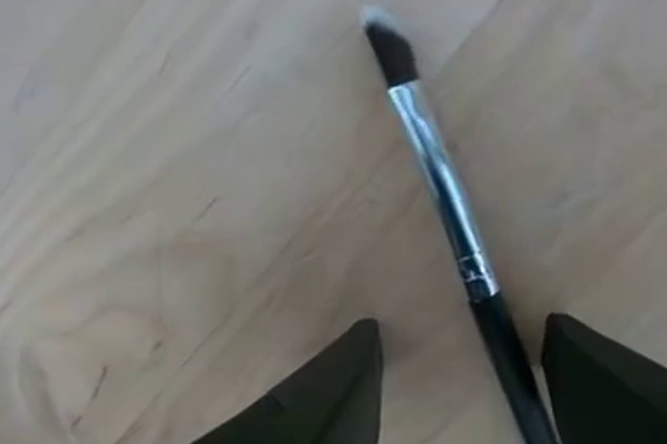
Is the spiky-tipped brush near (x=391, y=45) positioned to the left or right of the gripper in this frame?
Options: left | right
left
